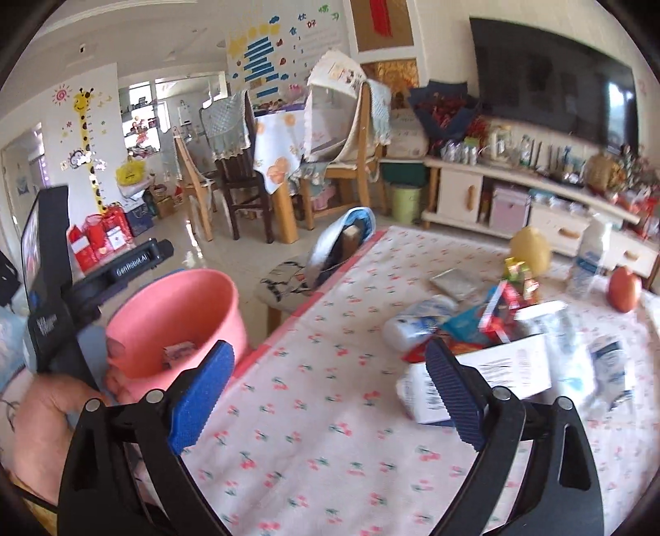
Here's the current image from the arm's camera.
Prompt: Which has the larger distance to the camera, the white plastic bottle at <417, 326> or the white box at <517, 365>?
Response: The white plastic bottle, I'd say.

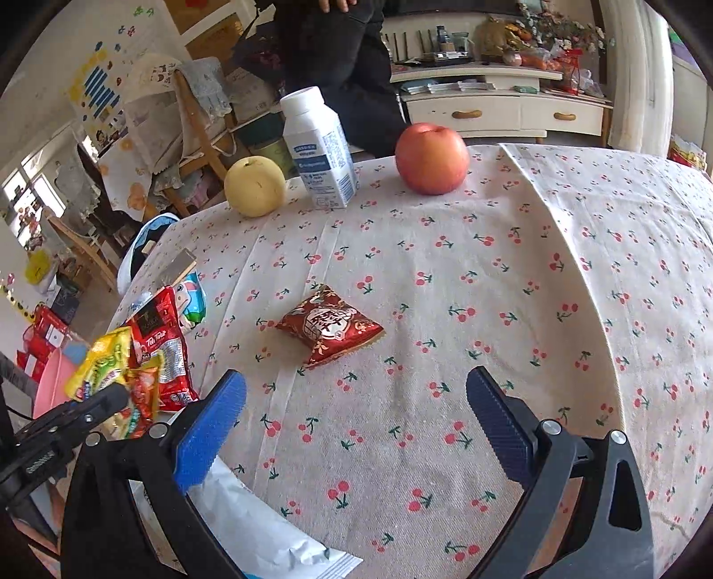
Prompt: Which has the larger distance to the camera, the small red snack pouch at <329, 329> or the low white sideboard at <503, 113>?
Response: The low white sideboard, I'd say.

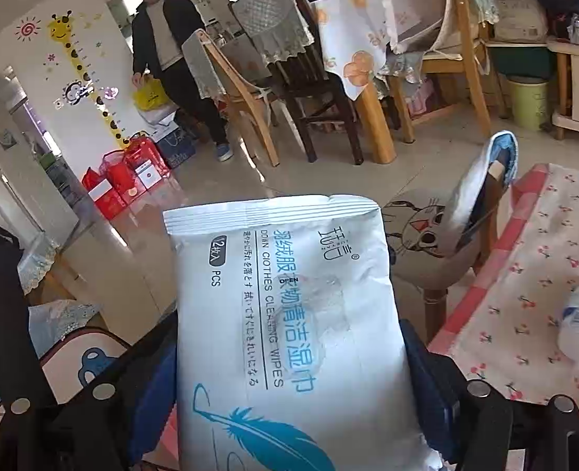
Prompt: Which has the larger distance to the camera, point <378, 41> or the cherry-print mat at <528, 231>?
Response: Point <378, 41>, I'd say.

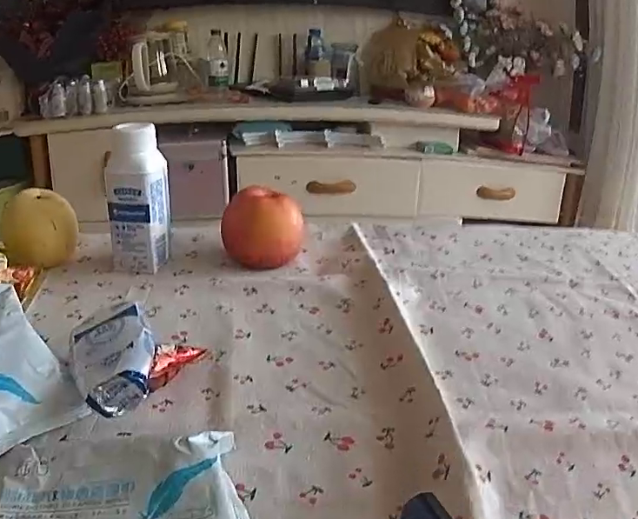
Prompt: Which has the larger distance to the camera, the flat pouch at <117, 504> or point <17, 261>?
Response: Point <17, 261>, I'd say.

